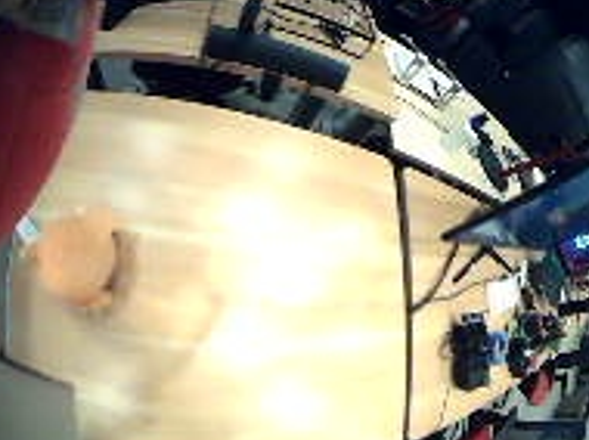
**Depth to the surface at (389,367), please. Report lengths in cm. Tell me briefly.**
Close to 38.4cm.

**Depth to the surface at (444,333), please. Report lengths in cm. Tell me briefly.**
Close to 50.1cm.

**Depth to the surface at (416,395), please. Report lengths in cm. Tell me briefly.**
Close to 42.1cm.

